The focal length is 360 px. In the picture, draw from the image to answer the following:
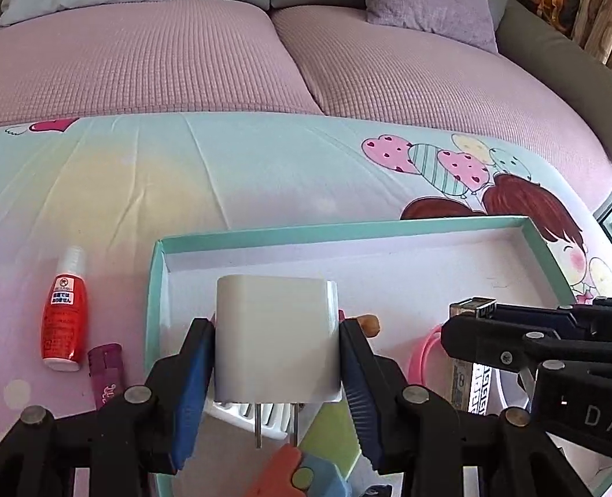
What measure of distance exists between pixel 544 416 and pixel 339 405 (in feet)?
0.340

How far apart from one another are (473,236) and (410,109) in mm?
252

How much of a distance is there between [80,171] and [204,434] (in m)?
0.216

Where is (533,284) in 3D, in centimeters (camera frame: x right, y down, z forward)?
(19.6, 3.1, 25.9)

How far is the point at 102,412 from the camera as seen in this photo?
65 mm

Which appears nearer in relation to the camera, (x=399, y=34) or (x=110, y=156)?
(x=110, y=156)

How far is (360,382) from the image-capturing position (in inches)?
3.60

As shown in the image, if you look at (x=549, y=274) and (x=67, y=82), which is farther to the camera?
(x=67, y=82)

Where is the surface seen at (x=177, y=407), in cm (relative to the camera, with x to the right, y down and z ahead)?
(-2.9, 3.8, 7.4)

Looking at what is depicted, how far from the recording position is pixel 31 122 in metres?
0.279

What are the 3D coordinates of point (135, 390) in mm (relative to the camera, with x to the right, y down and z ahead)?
(-41, 35, 75)

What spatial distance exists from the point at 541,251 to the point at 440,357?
0.470 feet

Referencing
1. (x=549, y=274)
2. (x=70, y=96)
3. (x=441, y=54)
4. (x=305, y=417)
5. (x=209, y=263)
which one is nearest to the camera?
(x=305, y=417)

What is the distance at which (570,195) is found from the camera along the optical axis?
0.368m

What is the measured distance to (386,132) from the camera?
1.151 ft

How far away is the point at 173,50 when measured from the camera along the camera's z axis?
1.330 feet

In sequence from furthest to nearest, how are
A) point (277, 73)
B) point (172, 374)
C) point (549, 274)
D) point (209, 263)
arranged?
point (277, 73), point (549, 274), point (209, 263), point (172, 374)

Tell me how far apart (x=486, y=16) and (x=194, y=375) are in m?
1.025

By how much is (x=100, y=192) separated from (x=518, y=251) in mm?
345

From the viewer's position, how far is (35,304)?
16.7 centimetres

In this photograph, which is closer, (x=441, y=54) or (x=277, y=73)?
(x=277, y=73)

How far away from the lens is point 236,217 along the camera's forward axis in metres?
0.240

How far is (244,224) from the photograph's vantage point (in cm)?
23.8
